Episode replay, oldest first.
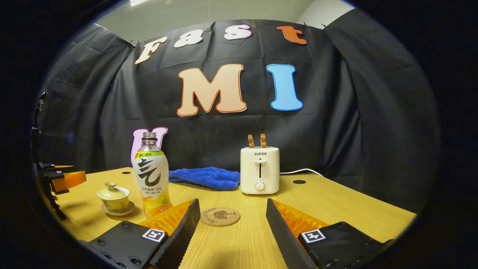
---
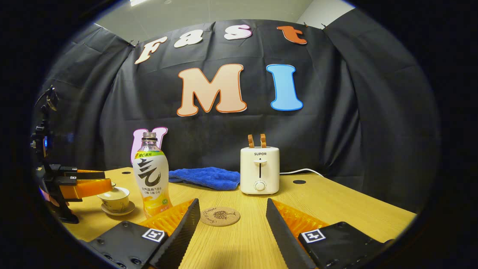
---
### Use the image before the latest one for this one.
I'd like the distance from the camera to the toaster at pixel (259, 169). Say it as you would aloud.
forty-one centimetres

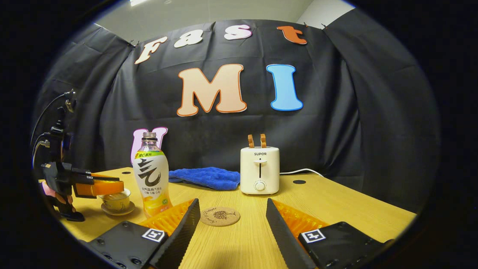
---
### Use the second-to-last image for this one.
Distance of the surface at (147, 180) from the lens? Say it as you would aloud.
eighteen centimetres

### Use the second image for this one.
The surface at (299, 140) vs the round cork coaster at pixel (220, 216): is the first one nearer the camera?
nope

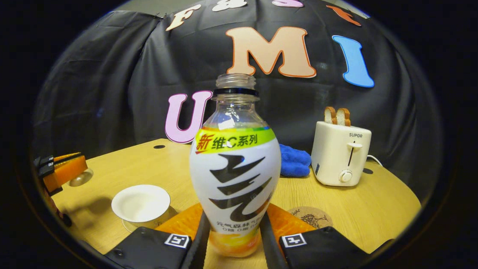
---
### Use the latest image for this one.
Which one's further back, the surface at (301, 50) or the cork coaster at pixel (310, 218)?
the surface at (301, 50)

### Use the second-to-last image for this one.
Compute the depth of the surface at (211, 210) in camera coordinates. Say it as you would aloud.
twenty-nine centimetres

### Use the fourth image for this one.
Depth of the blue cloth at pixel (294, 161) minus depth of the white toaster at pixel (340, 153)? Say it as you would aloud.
fourteen centimetres

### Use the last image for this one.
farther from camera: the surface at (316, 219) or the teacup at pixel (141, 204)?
the surface at (316, 219)

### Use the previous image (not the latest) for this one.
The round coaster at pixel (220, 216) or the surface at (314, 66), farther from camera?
the surface at (314, 66)

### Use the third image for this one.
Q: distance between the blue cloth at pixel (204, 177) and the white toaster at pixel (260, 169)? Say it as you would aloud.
twenty-four centimetres

